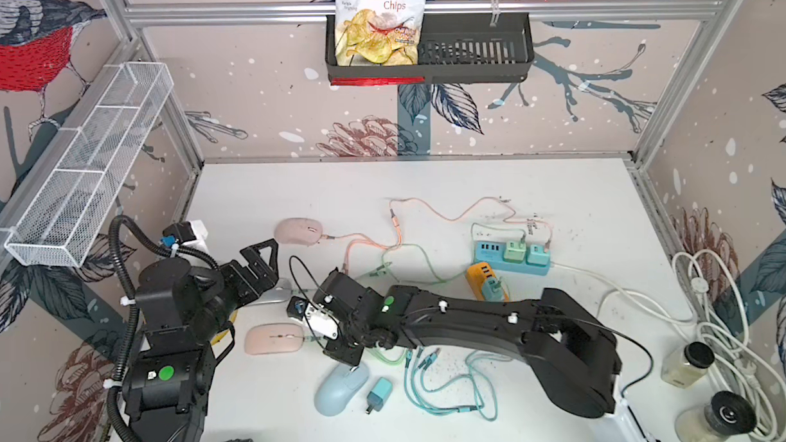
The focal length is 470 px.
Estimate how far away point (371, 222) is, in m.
1.10
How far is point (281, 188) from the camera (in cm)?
120.4
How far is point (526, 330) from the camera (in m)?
0.52
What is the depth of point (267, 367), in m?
0.88
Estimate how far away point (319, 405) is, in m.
0.83
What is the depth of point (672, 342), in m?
0.92
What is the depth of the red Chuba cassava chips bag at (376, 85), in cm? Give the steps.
Actual size ≈ 18.0 cm
Opposite edges: (331, 85), (422, 85)
Size in pixels = 422 - 331 = 91 px
Depth = focal length * actual size / size in pixels = 470 * 18.0 / 91 = 93.0 cm
